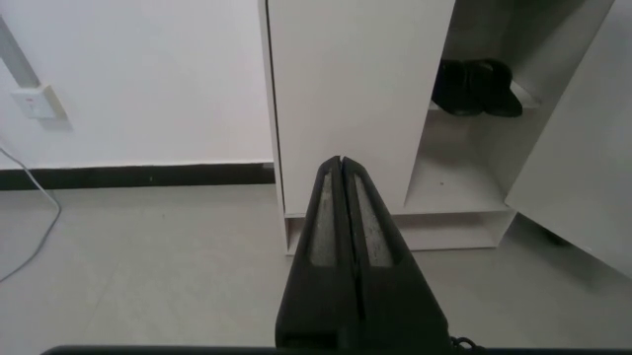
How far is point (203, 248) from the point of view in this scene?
2.702ft

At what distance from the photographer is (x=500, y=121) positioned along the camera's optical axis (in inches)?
30.15

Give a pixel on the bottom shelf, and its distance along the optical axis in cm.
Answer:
[445, 182], 79.0 cm

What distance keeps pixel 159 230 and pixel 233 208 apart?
201 mm

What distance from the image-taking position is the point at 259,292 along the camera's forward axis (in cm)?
73.1

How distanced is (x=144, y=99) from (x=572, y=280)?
1131 mm

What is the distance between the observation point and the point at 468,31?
2.468 ft

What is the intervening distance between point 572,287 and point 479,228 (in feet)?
0.757

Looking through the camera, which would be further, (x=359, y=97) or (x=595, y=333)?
(x=595, y=333)

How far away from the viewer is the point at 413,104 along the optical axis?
0.537m

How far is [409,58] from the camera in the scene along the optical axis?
19.15 inches

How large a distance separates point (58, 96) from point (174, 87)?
0.289 metres

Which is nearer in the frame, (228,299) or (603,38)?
(603,38)

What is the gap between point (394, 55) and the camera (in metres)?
0.481

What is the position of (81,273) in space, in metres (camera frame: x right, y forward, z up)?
(-0.554, 0.769, -0.221)

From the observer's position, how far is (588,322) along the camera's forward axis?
0.689 metres

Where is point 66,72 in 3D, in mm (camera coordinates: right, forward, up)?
(-589, 770, 258)
